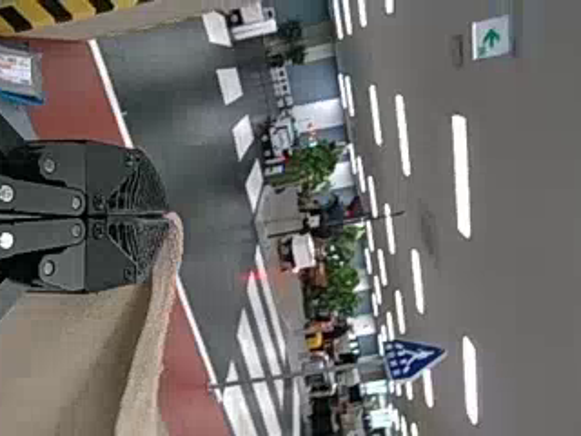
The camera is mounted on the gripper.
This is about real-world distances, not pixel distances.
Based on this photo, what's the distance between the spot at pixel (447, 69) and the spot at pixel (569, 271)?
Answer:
7.5 feet
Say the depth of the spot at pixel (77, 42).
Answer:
7.8 feet
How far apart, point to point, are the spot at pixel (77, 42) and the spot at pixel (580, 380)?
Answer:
12.8 feet
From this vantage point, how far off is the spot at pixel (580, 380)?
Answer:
8.5 feet
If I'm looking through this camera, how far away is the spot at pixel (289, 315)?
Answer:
26.7 feet
